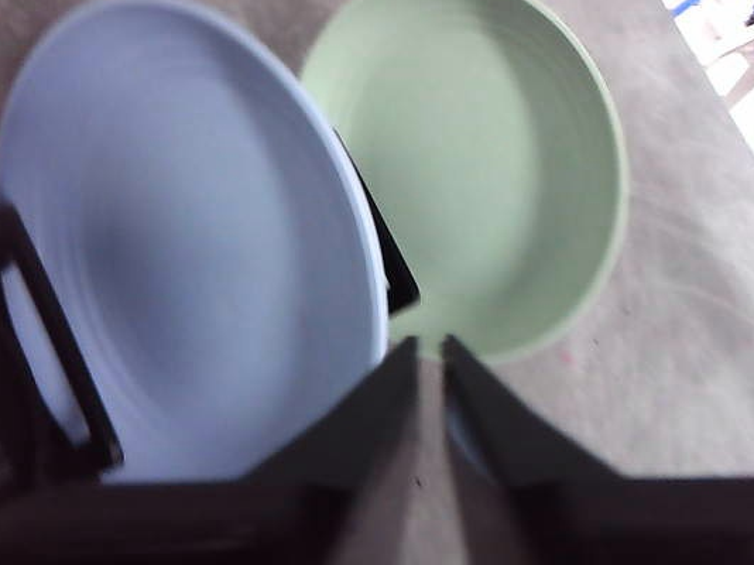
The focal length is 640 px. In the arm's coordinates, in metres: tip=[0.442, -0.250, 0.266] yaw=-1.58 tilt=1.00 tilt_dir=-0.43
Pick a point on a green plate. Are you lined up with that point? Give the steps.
Green plate: at (470, 112)
Spot straight below the gripper: (162, 508)
Offset right in the picture: about 0.097 m
Offset up in the picture: about 0.189 m
Picture right, in the arm's axes = (cos(yaw), sin(yaw)) = (cos(-1.58), sin(-1.58)) = (-0.009, -1.000)
Picture up, in the arm's axes = (-sin(yaw), cos(yaw)) = (1.000, -0.009)
Move = offset right * picture right + offset up * picture up = 0.097 * (-0.009, -1.000) + 0.189 * (1.000, -0.009) = (0.188, -0.099) m
New position = tip + move = (0.442, -0.250) + (0.188, -0.099) = (0.630, -0.349) m
Distance to move = sqrt(0.188^2 + (-0.099)^2) = 0.212 m
Lined up (within 0.02 m)? 0.212 >= 0.02, so no
